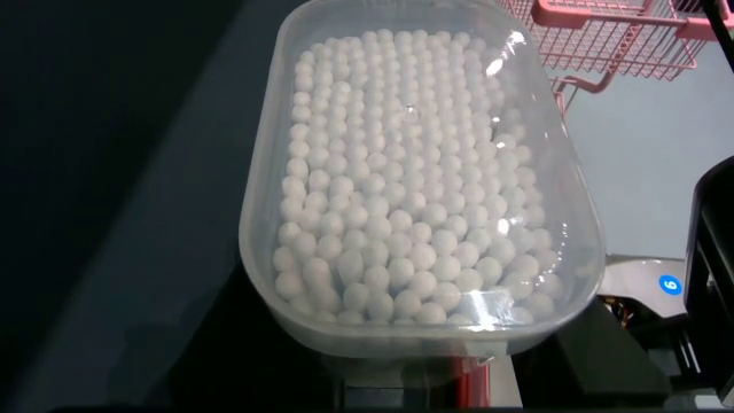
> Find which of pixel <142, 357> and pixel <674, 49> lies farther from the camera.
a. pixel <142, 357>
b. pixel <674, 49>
b
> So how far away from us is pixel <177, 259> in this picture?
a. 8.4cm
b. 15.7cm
b
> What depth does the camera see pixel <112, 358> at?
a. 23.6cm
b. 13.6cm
b
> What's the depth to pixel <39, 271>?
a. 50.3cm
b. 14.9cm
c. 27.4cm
b
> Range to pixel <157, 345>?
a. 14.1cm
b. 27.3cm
a
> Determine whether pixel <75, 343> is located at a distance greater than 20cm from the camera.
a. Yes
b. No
b
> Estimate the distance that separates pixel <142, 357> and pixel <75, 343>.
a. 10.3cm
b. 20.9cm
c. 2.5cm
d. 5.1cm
c
